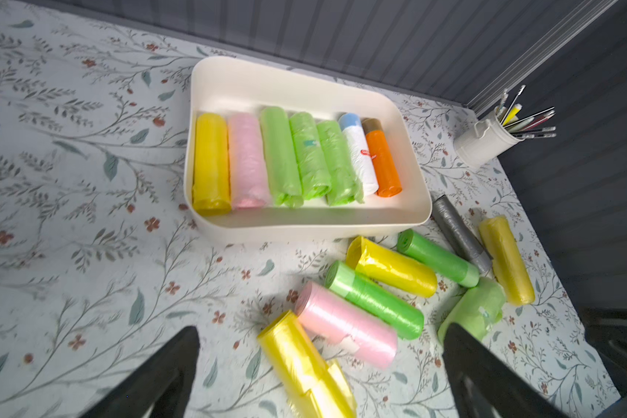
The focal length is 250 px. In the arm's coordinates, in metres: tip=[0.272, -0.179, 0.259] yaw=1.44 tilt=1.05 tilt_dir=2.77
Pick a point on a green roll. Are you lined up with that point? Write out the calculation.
Green roll: pixel (414, 245)
Where the gripper would land, going straight down: (240, 348)
Offset right in the picture ≈ 0.250 m
Offset up in the picture ≈ 0.136 m
Picture right, in the arm's axes = (cos(yaw), sin(yaw)) = (cos(1.44), sin(1.44)) = (0.130, 0.991)
Picture up, in the arm's axes = (-sin(yaw), cos(yaw)) = (-0.991, 0.130)
Move = offset right · picture right + offset up · picture up = 0.250 · (0.130, 0.991) + 0.136 · (-0.991, 0.130) = (-0.102, 0.265) m
Goal = tip + move = (0.272, -0.179) + (-0.102, 0.265) = (0.170, 0.086) m
Length of the move = √((-0.102)² + 0.265²) = 0.284 m
Lined up (within 0.02 m)? 0.284 ≥ 0.02, so no
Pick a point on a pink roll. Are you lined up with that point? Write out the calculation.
Pink roll: pixel (328, 315)
Where the gripper would land, going straight down: (240, 348)
Offset right in the picture ≈ 0.091 m
Offset up in the picture ≈ 0.030 m
Picture right, in the arm's axes = (cos(yaw), sin(yaw)) = (cos(1.44), sin(1.44)) = (0.130, 0.991)
Picture up, in the arm's axes = (-sin(yaw), cos(yaw)) = (-0.991, 0.130)
Move = offset right · picture right + offset up · picture up = 0.091 · (0.130, 0.991) + 0.030 · (-0.991, 0.130) = (-0.018, 0.094) m
Goal = tip + move = (0.272, -0.179) + (-0.018, 0.094) = (0.254, -0.085) m
Length of the move = √((-0.018)² + 0.094²) = 0.096 m
Lined up (within 0.02 m)? 0.096 ≥ 0.02, so no
